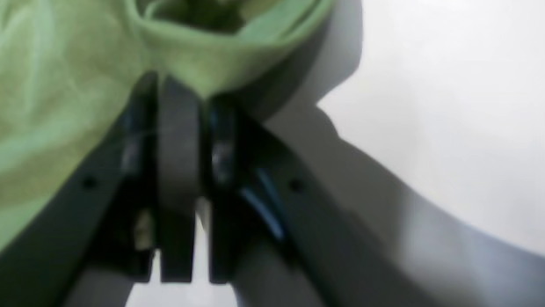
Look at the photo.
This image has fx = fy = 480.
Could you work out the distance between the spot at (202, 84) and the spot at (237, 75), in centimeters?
approx 0.8 cm

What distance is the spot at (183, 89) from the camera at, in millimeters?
Somewhere near 100 mm.

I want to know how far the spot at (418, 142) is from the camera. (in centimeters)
It's about 10.6 cm away.

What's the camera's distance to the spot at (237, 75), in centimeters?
Roughly 10.0 cm from the viewpoint.

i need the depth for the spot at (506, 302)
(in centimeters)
Estimated at 10.4 cm.

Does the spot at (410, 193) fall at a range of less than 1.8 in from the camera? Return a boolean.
false

